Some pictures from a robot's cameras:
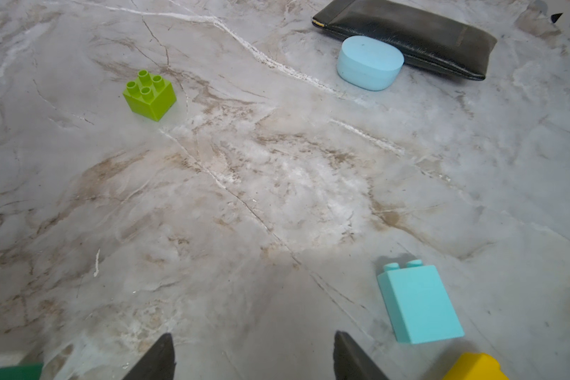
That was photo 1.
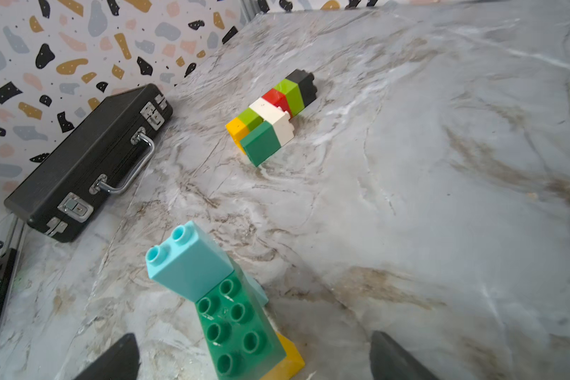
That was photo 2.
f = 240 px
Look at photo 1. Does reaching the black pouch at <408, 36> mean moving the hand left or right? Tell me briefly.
Right, I think.
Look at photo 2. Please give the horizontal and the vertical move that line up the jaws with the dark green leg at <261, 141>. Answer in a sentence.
Correction is 0.004m to the right and 0.033m up.
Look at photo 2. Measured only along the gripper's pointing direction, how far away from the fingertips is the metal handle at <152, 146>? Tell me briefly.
About 0.357m along the axis.
